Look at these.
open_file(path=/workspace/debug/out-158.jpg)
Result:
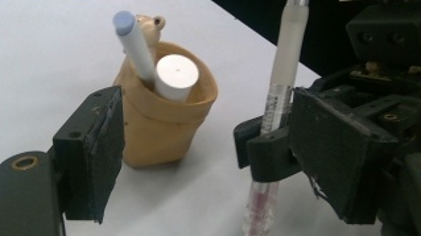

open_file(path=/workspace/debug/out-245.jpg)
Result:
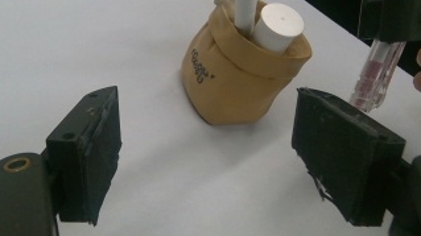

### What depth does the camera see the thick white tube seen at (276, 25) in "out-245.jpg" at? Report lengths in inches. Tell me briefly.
Close to 6.5 inches.

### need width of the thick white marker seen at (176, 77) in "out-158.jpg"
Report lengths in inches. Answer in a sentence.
I'd estimate 1.0 inches.

